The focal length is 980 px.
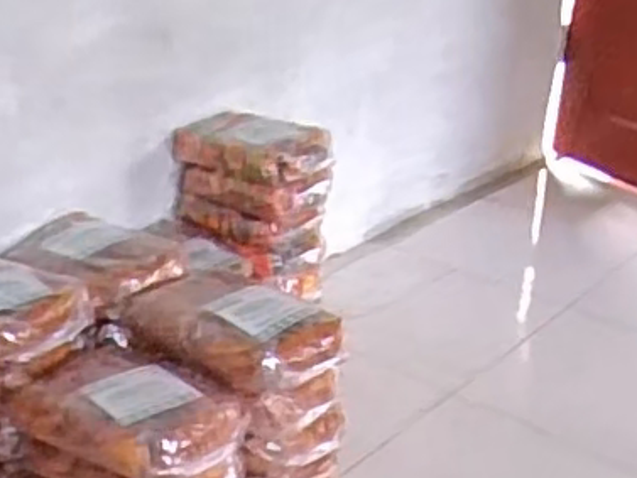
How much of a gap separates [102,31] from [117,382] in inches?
20.21

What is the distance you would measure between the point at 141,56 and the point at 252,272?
0.345 meters

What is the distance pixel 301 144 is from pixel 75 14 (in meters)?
0.379

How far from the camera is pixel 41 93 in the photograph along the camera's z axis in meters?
1.248

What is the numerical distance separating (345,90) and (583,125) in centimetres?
88.2

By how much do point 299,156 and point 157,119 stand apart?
0.220 meters

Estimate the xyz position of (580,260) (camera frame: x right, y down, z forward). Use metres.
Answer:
(0.564, 0.047, 2.141)

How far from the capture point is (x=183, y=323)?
110.4 centimetres

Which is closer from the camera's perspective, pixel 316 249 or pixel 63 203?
pixel 63 203

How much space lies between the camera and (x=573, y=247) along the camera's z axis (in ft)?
7.143

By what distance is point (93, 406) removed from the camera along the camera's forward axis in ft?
3.264

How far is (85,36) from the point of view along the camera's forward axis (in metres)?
1.276

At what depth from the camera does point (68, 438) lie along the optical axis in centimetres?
100.4

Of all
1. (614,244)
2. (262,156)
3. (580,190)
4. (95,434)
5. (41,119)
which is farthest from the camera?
(580,190)

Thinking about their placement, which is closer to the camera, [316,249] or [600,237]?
[316,249]

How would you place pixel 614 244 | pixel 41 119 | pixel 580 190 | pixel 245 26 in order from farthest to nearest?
1. pixel 580 190
2. pixel 614 244
3. pixel 245 26
4. pixel 41 119

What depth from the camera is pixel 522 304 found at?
8.742 ft

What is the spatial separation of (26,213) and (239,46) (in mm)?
467

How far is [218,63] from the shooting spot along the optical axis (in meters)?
1.521

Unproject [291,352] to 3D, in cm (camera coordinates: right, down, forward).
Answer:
(-3.0, 12.3, 106.6)

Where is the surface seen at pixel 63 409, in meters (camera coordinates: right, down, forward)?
(-0.265, 0.177, 1.006)

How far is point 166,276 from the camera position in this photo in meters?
1.218

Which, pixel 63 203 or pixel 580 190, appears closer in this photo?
pixel 63 203
